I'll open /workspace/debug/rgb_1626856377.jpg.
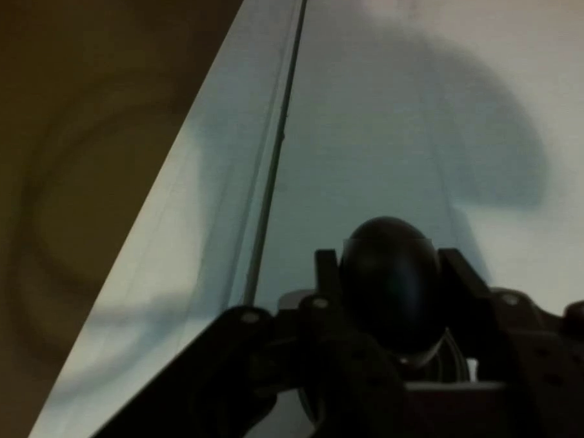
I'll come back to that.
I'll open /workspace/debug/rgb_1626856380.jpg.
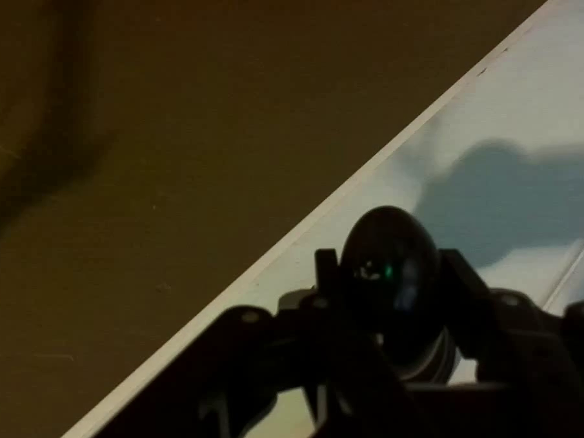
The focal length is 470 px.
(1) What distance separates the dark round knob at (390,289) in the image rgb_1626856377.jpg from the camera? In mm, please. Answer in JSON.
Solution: {"value_mm": 137}
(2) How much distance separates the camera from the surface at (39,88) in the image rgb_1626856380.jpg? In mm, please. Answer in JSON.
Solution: {"value_mm": 542}
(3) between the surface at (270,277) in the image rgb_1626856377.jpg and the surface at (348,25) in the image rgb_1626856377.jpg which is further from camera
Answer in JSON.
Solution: {"value": "surface at (348,25) in the image rgb_1626856377.jpg"}
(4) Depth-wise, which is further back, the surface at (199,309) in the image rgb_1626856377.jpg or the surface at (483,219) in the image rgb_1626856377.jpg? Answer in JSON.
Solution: {"value": "surface at (483,219) in the image rgb_1626856377.jpg"}
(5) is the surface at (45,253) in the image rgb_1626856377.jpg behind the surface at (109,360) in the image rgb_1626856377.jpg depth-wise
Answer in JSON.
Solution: {"value": true}
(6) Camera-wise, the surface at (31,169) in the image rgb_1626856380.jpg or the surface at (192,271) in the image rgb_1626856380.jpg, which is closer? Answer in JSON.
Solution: {"value": "surface at (192,271) in the image rgb_1626856380.jpg"}
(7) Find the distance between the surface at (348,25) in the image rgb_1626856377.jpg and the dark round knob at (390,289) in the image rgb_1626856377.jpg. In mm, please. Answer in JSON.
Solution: {"value_mm": 369}
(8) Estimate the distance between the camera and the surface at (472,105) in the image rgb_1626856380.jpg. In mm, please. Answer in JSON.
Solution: {"value_mm": 428}
